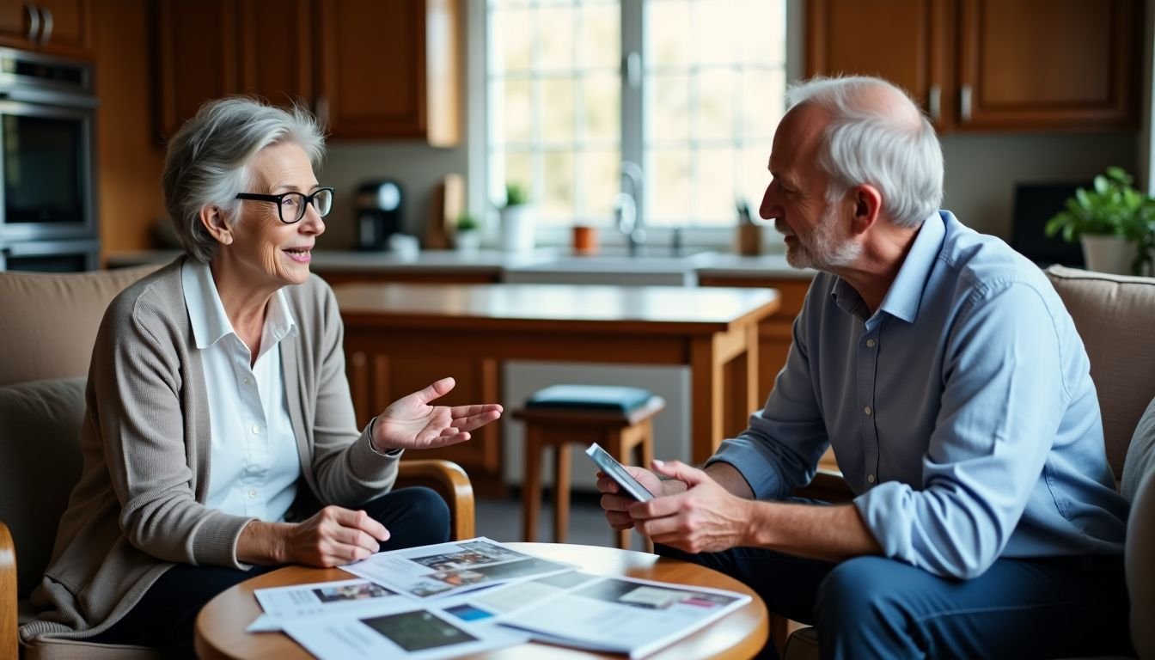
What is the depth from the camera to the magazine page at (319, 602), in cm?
148.7
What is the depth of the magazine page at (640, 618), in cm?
141.3
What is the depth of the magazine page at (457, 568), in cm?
160.4
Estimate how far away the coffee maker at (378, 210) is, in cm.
525.0
